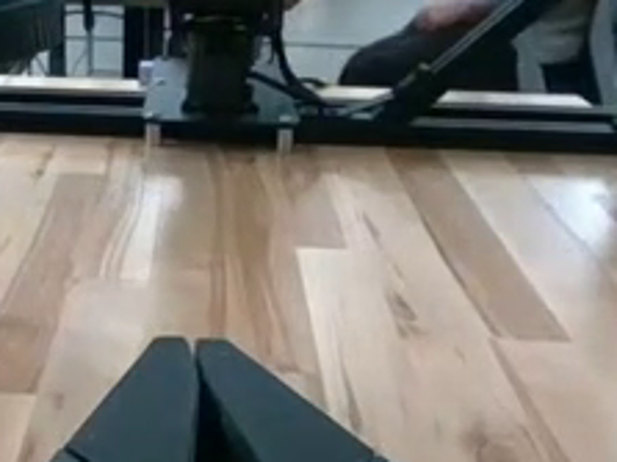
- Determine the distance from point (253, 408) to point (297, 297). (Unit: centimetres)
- 43.5 cm
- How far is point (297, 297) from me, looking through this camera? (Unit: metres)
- 0.519 m
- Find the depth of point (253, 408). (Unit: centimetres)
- 8.4 cm
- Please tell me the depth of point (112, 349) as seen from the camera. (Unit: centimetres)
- 44.7 cm
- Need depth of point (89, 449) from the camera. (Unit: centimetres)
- 7.2 cm
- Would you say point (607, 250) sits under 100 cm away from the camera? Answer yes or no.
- yes
